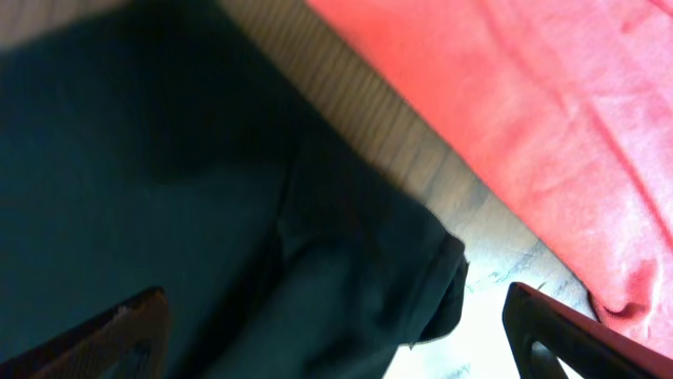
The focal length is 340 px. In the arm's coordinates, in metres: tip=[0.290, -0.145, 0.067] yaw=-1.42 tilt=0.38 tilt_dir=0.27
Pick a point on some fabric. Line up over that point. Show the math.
Fabric: at (185, 185)
Going straight down, the gripper lands at: (340, 253)
Error right in the image ≈ -0.079 m
Error up in the image ≈ 0.031 m
Image right, in the arm's axes = (cos(yaw), sin(yaw)) = (cos(-1.42), sin(-1.42)) = (0.150, -0.989)
Image up, in the arm's axes = (-sin(yaw), cos(yaw)) = (0.989, 0.150)
Move = error right × image right + error up × image up = -0.079 × (0.150, -0.989) + 0.031 × (0.989, 0.150) = (0.019, 0.083) m
Target = tip + move = (0.290, -0.145) + (0.019, 0.083) = (0.309, -0.062) m
Length of the move = √(0.019² + 0.083²) = 0.085 m
Lined up before the move (within 0.02 m)? 0.085 ≥ 0.02, so no
